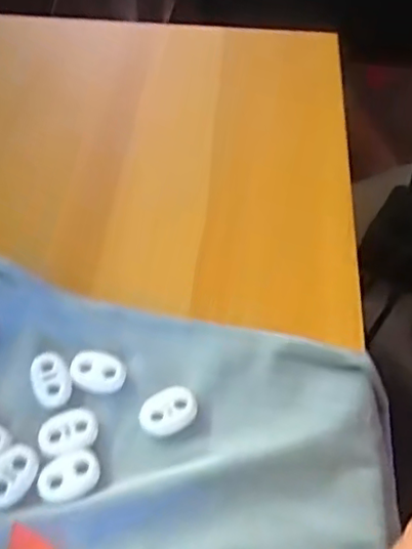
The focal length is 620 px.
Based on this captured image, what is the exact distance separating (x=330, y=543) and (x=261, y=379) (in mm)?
60

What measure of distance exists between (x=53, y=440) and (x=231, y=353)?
3.03 inches

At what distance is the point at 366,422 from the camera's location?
25.0cm

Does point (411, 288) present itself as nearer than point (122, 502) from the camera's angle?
No

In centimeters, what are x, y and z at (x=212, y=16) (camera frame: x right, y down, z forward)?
(1.6, -54.9, 127.2)

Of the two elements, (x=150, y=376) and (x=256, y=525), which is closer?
(x=256, y=525)

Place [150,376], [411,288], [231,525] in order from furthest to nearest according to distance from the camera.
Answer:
[411,288]
[150,376]
[231,525]

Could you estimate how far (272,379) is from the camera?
256 millimetres

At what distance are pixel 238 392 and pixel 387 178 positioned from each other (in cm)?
44.8

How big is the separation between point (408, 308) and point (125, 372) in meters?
0.36

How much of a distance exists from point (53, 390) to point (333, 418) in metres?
0.11

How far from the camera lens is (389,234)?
0.56 m

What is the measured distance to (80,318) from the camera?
26.3 cm

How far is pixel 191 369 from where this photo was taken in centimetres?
25.6

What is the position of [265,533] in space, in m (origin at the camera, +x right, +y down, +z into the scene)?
(0.019, 0.087, 0.225)

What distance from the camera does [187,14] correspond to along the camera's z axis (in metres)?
1.27

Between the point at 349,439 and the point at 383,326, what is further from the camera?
the point at 383,326

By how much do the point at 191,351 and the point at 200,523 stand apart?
0.06 meters

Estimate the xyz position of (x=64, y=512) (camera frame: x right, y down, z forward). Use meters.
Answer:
(-0.050, 0.082, 0.222)

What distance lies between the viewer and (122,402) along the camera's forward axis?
24.9 cm

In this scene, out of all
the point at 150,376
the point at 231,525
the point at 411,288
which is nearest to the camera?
the point at 231,525

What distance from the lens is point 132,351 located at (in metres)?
0.26

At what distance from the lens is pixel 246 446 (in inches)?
9.42
